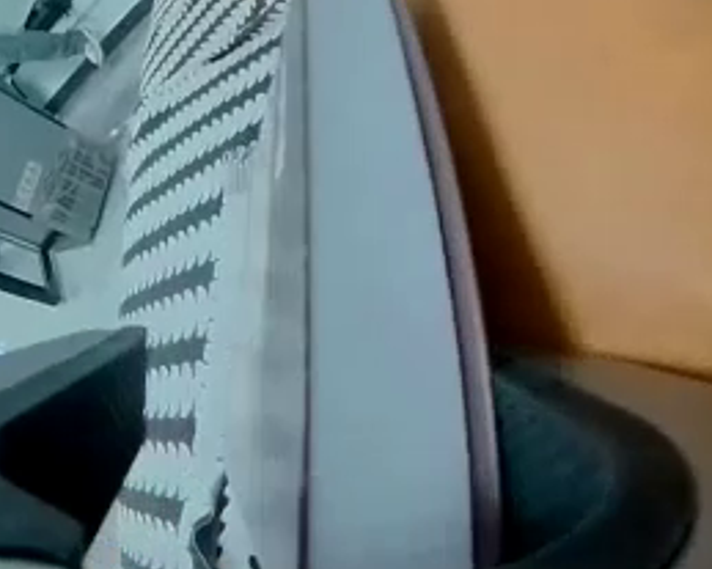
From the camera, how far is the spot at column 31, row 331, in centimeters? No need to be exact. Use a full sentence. The distance from the camera to the spot at column 31, row 331 is 145cm.
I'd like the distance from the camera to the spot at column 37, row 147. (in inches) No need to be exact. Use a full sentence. Along the camera's viewing axis, the spot at column 37, row 147 is 43in out.
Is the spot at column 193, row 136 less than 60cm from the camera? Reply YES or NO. YES
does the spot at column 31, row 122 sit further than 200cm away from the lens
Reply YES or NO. NO
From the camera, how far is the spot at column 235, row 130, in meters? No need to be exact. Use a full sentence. Looking through the camera, the spot at column 235, row 130 is about 0.41m away.
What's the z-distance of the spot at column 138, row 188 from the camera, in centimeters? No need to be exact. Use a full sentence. In camera coordinates, the spot at column 138, row 188 has a depth of 50cm.
